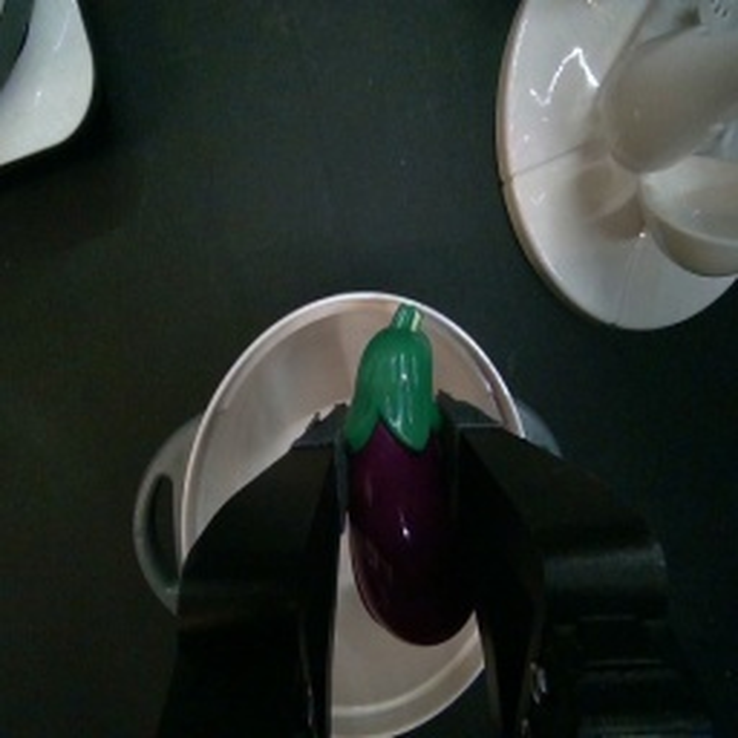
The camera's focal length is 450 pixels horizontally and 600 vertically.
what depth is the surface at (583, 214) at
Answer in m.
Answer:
0.248 metres.
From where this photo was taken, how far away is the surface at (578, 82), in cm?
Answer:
I'd say 24.2 centimetres.
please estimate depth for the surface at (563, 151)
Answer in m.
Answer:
The camera is 0.244 metres from the surface at (563, 151).
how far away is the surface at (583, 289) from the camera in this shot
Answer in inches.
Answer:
Around 9.9 inches.
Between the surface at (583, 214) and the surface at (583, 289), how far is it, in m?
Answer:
I get 0.031 metres.
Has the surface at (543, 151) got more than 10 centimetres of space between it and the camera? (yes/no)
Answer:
Yes
